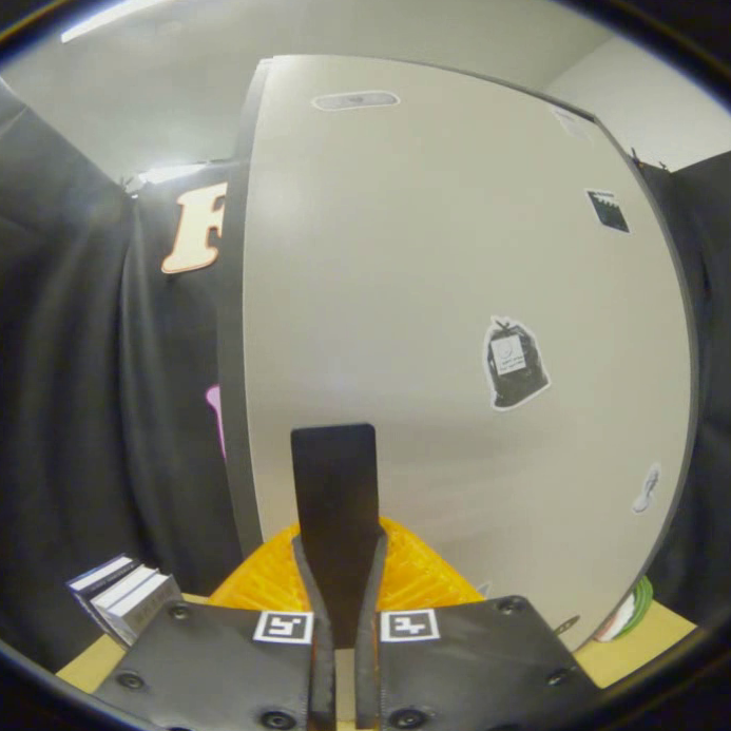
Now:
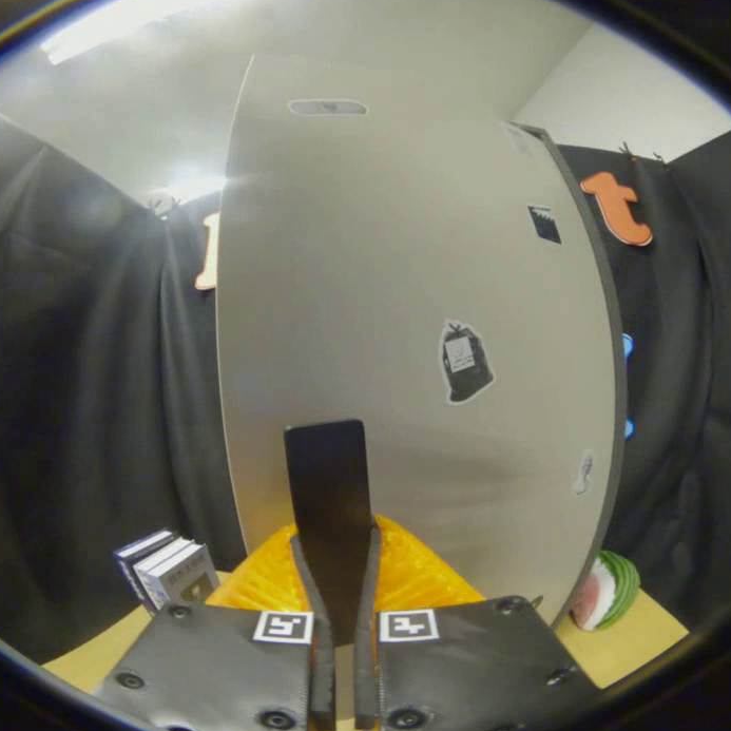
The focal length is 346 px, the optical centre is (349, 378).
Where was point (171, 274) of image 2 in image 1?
[136, 256]
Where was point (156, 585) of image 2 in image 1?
[120, 623]
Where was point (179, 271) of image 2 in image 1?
[145, 253]
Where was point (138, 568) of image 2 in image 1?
[97, 603]
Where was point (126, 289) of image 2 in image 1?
[84, 271]
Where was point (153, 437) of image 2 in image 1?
[107, 441]
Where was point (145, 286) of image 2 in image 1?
[105, 268]
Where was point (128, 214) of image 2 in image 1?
[95, 188]
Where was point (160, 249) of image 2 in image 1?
[127, 228]
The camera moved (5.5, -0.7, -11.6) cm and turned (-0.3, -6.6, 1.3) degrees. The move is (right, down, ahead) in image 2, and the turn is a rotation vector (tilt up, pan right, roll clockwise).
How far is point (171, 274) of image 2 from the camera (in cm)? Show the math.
In image 1: (136, 256)
Lens distortion: too large to triangulate
Depth ≈ 100.8 cm
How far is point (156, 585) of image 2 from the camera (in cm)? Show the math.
In image 1: (120, 623)
Lens distortion: too large to triangulate
Depth ≈ 41.2 cm
